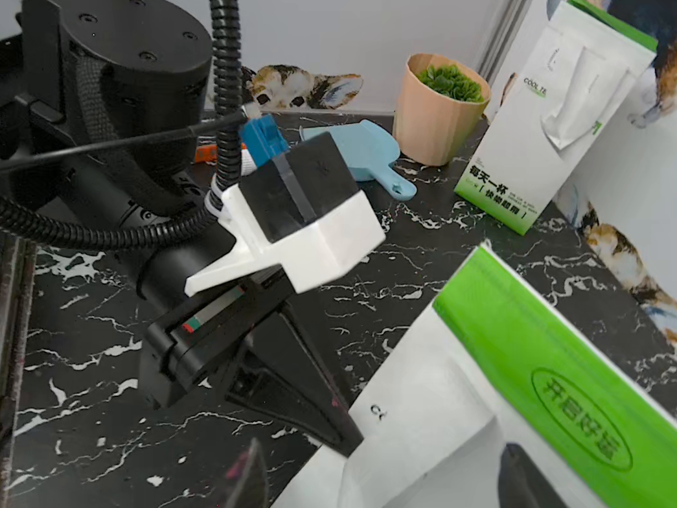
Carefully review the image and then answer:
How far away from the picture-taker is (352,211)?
0.531 ft

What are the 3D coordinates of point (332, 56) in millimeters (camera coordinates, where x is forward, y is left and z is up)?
(718, 9, 313)

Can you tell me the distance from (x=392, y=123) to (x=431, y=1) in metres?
0.202

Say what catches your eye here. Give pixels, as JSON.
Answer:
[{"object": "green top band", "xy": [589, 411]}]

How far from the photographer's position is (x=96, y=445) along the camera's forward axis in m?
0.349

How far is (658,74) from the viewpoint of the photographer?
1.757ft

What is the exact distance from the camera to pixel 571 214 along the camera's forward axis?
68.3 centimetres

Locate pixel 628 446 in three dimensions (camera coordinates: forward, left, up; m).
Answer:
(0.133, -0.092, -0.057)

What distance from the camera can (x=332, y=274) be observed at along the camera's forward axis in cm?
15.5

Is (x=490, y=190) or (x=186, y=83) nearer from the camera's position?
(x=186, y=83)

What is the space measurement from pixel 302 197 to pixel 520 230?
0.512m

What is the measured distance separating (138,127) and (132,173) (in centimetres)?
1.9

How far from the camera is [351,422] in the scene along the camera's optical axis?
0.694ft

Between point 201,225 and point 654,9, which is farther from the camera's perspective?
point 654,9

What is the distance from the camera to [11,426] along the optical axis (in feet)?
1.172

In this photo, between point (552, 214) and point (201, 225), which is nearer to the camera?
point (201, 225)

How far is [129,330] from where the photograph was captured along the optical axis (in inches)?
16.08

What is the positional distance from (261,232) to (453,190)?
513mm
